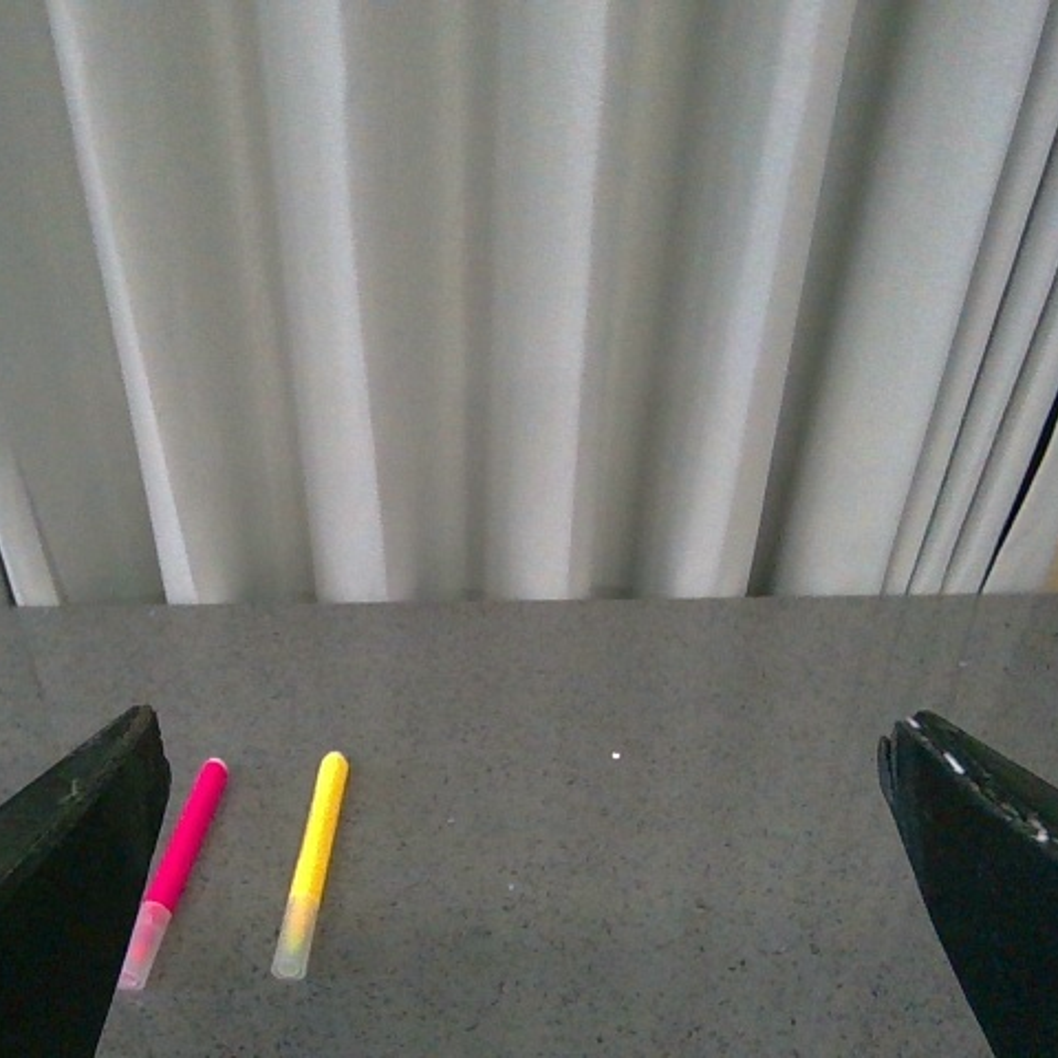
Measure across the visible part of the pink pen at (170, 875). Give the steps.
Physical size ≈ 12.9 cm
Edges: (124, 988), (218, 762)
Apparent size = √((218 - 124)² + (988 - 762)²) = 245 px
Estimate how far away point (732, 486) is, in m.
0.60
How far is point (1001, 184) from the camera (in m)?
0.49
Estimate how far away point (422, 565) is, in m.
0.69
